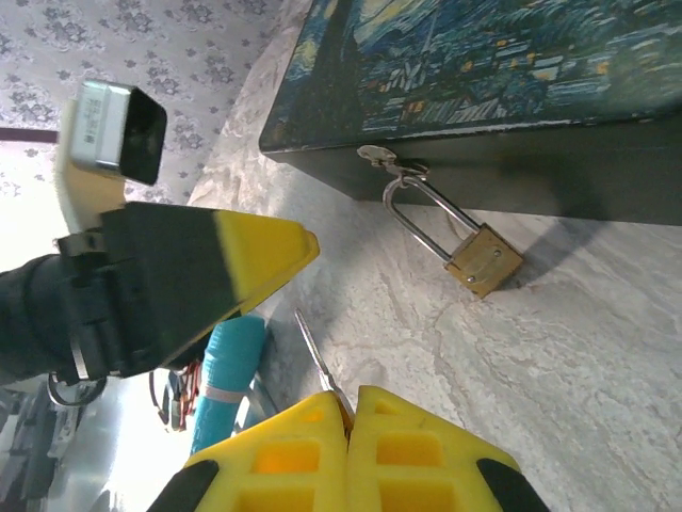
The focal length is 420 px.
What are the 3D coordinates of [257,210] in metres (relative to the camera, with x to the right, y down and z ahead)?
(-0.093, -0.050, 0.455)

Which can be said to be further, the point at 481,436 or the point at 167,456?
the point at 167,456

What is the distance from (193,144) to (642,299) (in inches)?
25.64

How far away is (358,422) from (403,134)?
0.407 feet

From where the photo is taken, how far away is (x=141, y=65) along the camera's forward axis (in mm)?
597

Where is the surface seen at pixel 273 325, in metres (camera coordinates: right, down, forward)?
(-0.059, 0.060, 0.358)

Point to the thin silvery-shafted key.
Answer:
[312, 357]

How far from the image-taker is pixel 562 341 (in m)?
0.180

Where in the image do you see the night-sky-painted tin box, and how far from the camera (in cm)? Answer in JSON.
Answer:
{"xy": [480, 53], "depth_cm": 14.9}

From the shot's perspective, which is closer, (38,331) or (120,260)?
(120,260)

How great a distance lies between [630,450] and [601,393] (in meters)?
0.021

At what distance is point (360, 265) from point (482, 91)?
17.1cm

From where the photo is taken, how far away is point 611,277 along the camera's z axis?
0.567 feet

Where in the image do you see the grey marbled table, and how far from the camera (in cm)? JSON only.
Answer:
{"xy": [597, 352], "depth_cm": 16.8}

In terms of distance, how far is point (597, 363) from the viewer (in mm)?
167

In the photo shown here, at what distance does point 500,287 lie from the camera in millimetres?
210

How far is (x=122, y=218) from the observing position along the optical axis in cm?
15.5

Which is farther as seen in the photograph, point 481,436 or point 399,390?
point 399,390

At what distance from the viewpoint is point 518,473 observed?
0.197ft

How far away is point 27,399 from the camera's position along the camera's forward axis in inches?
43.96
